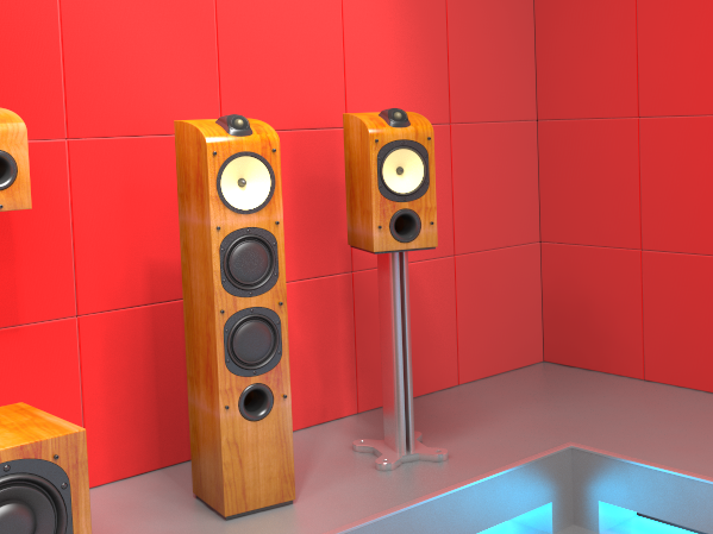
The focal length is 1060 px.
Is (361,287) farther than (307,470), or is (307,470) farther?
(361,287)

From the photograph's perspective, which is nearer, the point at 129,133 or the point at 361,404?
the point at 129,133

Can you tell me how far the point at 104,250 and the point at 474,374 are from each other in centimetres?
163

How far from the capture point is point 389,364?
127 inches

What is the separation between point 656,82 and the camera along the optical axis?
3.78 metres

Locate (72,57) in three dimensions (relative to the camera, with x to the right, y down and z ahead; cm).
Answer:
(-79, -59, 297)

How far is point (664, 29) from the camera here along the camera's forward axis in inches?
146

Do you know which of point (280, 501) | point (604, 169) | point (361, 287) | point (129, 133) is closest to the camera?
point (280, 501)

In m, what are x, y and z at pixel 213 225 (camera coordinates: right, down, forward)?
(-0.36, -0.11, 2.71)

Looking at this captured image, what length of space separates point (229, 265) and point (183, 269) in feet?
0.71

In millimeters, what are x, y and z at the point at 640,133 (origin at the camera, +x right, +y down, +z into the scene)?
(1061, -496, 3857)

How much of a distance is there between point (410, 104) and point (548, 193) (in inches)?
31.4

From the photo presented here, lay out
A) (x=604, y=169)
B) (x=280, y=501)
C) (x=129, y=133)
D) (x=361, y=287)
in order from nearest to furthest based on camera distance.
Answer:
(x=280, y=501) → (x=129, y=133) → (x=361, y=287) → (x=604, y=169)

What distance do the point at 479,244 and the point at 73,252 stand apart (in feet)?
5.39

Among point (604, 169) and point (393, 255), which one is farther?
point (604, 169)

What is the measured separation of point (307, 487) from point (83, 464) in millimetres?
785

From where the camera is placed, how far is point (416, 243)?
10.2 feet

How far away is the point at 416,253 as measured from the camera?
12.7 ft

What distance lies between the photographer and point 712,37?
3573mm

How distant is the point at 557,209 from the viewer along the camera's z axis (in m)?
4.21

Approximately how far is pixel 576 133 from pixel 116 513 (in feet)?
7.35

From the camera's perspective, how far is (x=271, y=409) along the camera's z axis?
2848 mm

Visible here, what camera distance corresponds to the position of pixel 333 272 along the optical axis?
3.63 m
